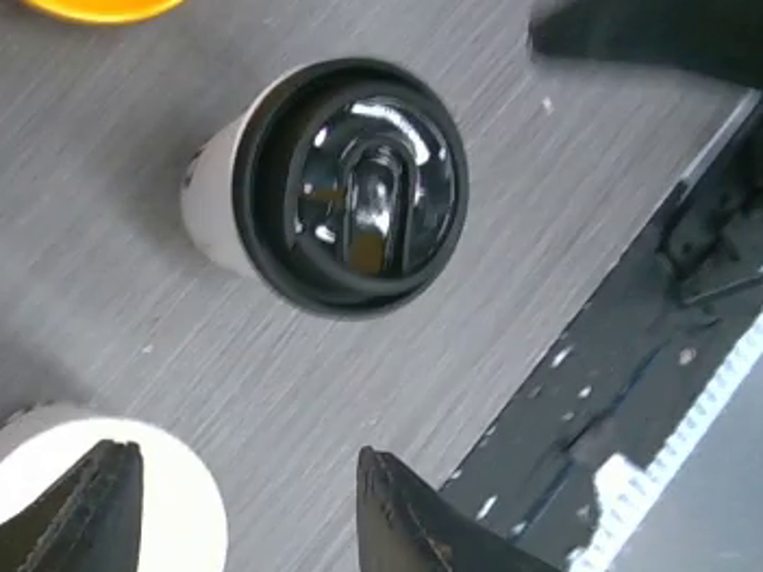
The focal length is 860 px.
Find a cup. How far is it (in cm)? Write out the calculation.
Pixel: (329, 196)
Endpoints: (278, 293), (395, 65)
Span in pixels = √((395 − 278)² + (293 − 65)²) = 256 px
Physical span ≈ 8.6 cm
Distance = focal length × physical span / span in pixels = 860 × 8.6 / 256 = 28.9 cm
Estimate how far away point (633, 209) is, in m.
0.490
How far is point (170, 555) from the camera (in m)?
0.289
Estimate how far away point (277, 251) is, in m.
0.281
